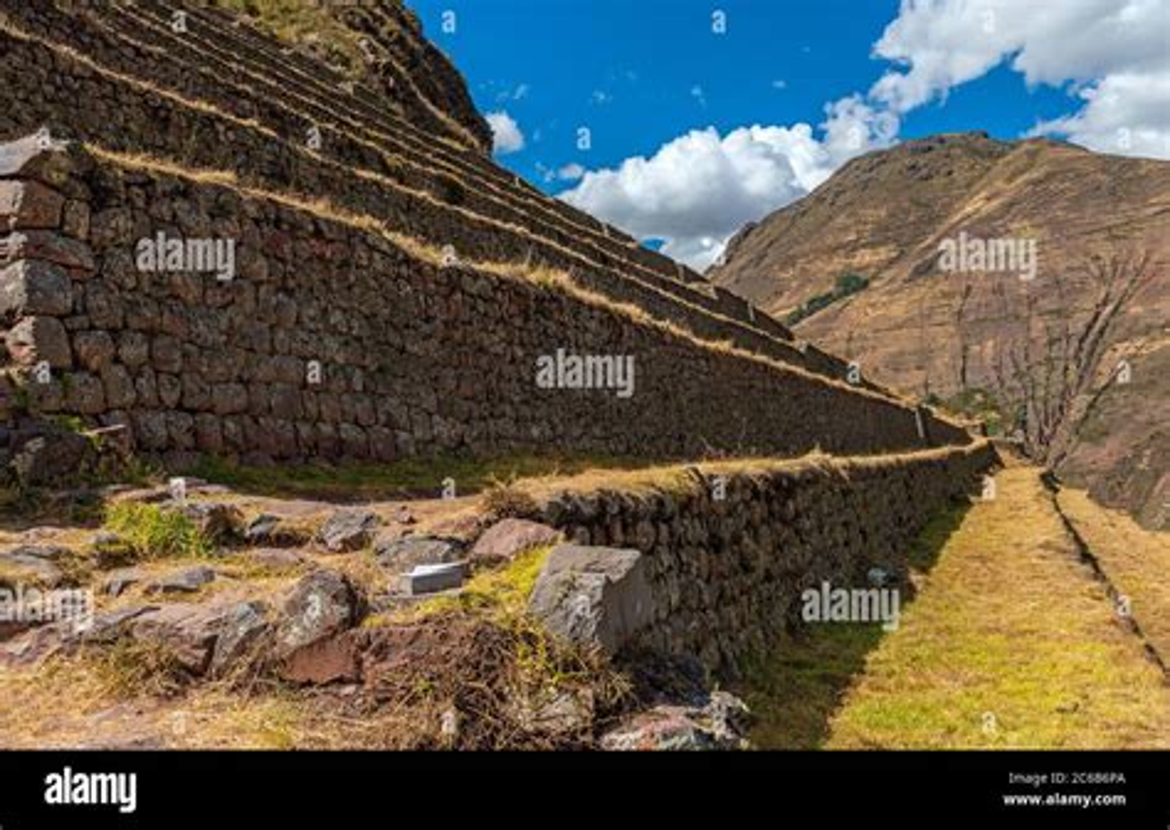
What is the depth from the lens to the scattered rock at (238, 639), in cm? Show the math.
Edges: (257, 600), (217, 678)
True size parallel to the image plane ≈ 39.5 cm
Size in the image = √((257 - 217)² + (678 - 600)²) = 88 px
Focal length ≈ 990 px
Distance from the camera = focal length · true size / size in the image = 990 · 39.5 / 88 = 444.4 cm
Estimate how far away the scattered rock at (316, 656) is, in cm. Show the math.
Edges: (280, 670), (361, 659)
True size parallel to the image plane ≈ 36.4 cm
Size in the image = √((361 - 280)² + (670 - 659)²) = 82 px
Distance from the camera = focal length · true size / size in the image = 990 · 36.4 / 82 = 439.5 cm
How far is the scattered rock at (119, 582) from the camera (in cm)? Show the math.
Edges: (102, 593), (139, 569)
True size parallel to the image plane ≈ 23.5 cm
Size in the image = √((139 - 102)² + (593 - 569)²) = 44 px
Distance from the camera = focal length · true size / size in the image = 990 · 23.5 / 44 = 528.8 cm
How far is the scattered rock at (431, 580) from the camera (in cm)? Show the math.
Edges: (405, 581), (466, 574)
True size parallel to the image plane ≈ 31.7 cm
Size in the image = √((466 - 405)² + (581 - 574)²) = 61 px
Distance from the camera = focal length · true size / size in the image = 990 · 31.7 / 61 = 514.5 cm
